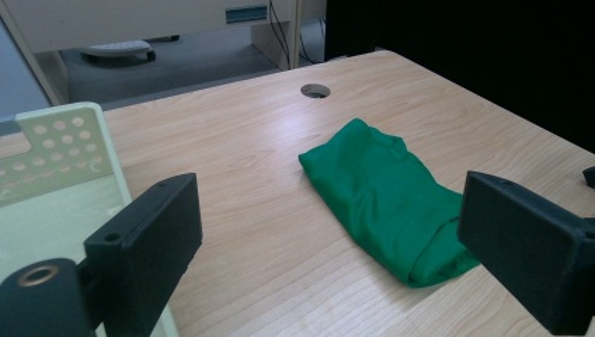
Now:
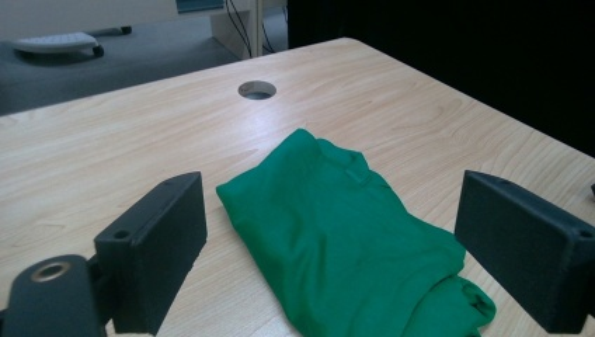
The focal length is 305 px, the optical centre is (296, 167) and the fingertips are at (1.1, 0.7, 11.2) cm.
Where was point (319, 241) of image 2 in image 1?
[372, 192]
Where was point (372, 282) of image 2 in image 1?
[409, 217]
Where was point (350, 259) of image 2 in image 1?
[394, 204]
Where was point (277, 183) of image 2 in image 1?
[342, 153]
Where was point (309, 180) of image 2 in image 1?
[363, 154]
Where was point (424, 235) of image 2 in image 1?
[446, 195]
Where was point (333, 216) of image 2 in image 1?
[381, 179]
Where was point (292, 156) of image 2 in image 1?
[351, 137]
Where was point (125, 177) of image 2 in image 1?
[229, 148]
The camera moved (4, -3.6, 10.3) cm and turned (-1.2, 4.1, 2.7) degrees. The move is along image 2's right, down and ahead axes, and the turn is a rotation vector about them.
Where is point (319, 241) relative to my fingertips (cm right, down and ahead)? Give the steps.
Match in image 1: (372, 192)
Lens distortion: small
Corrected for the turn = (372, 192) rotated by (1.2, -4.1, -2.7) degrees = (350, 182)
Disparity in y = 182 - 241 = -59 px
Pixels from centre = 182 - 167 = 15 px
Depth = (focal length * move down - pixels from centre * move ahead) / disparity = (305 * (-3.6) - 15 * 10.3) / (-59) = (-1098 - 154.5) / (-59) = -1252.5 / (-59) = 21.2 cm
Right of the camera = (x - centre x) * depth / focal length = (319 - 296) * 21.2 / 305 = 1.6 cm
Down from the camera = (y - centre y) * depth / focal length = (241 - 167) * 21.2 / 305 = 5.1 cm
From the fingertips = (right, down, depth) - fingertips = (1.6, 5.1, 21.2) - (1.1, 0.7, 11.2) = (0.5, 4.4, 10.0) cm
Is that point where the fingertips would close? no
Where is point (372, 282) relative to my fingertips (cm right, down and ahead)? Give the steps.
Match in image 1: (409, 217)
Lens distortion: small
Corrected for the turn = (409, 217) rotated by (1.2, -4.1, -2.7) degrees = (386, 205)
Disparity in y = 205 - 282 = -77 px
Pixels from centre = 205 - 167 = 38 px
Depth = (focal length * move down - pixels from centre * move ahead) / disparity = (305 * (-3.6) - 38 * 10.3) / (-77) = (-1098 - 391.4) / (-77) = -1489.4 / (-77) = 19.3 cm
Right of the camera = (x - centre x) * depth / focal length = (372 - 296) * 19.3 / 305 = 4.8 cm
Down from the camera = (y - centre y) * depth / focal length = (282 - 167) * 19.3 / 305 = 7.3 cm
From the fingertips = (right, down, depth) - fingertips = (4.8, 7.3, 19.3) - (1.1, 0.7, 11.2) = (3.7, 6.6, 8.1) cm
Is that point where the fingertips would close? no
